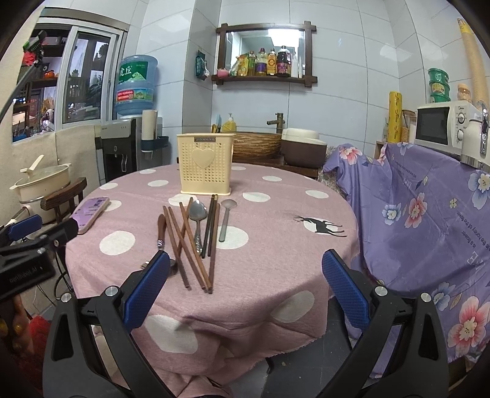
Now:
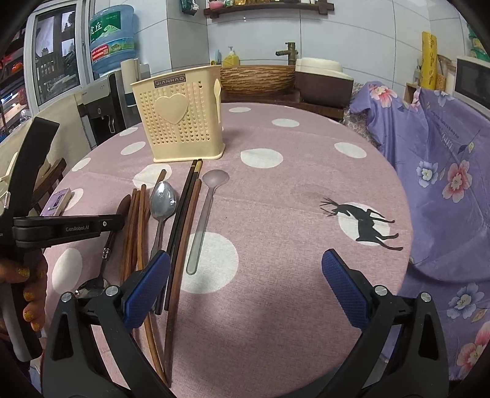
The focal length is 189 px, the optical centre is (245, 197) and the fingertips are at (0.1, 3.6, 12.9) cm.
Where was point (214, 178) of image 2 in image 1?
[228, 203]
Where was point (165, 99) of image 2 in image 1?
[200, 150]
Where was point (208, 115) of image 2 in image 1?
[226, 166]
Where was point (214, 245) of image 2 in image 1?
[233, 231]
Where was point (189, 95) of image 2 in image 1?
[216, 151]
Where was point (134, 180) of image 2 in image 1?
[169, 201]
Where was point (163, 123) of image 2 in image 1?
[194, 166]
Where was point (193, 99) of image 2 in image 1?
[218, 154]
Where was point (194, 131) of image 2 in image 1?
[215, 175]
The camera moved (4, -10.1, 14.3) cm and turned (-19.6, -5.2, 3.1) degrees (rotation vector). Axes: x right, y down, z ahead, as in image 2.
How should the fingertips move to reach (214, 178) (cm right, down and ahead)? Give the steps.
In image 1: (228, 203)
Lens distortion: small
Without the rotation = (228, 203) rotated by (19.6, 5.2, -3.1) degrees = (243, 137)
Parallax in y = 137 - 178 = -41 px
Pixels from centre = 137 - 197 = -60 px
Depth = (focal length · move down - pixels from centre · move ahead) / parallax = (189 · (-10.1) - (-60) · 14.3) / (-41) = (-1908.9 - (-858)) / (-41) = -1050.9 / (-41) = 25.6 cm
Right of the camera ≈ -4.3 cm
Down from the camera ≈ -2.7 cm
Offset = (right, down, depth) - fingertips = (-4.3, -2.7, 25.6) - (0.1, 3.6, 12.9) = (-4.4, -6.3, 12.7) cm
Between the fingers? no
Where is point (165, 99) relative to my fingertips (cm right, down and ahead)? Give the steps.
In image 1: (200, 150)
Lens distortion: too large to triangulate
Depth by eye ≈ 23.9 cm
Right of the camera ≈ -12.1 cm
Down from the camera ≈ -15.0 cm
Offset = (right, down, depth) - fingertips = (-12.1, -15.0, 23.9) - (0.1, 3.6, 12.9) = (-12.2, -18.6, 11.0) cm
Between the fingers? no
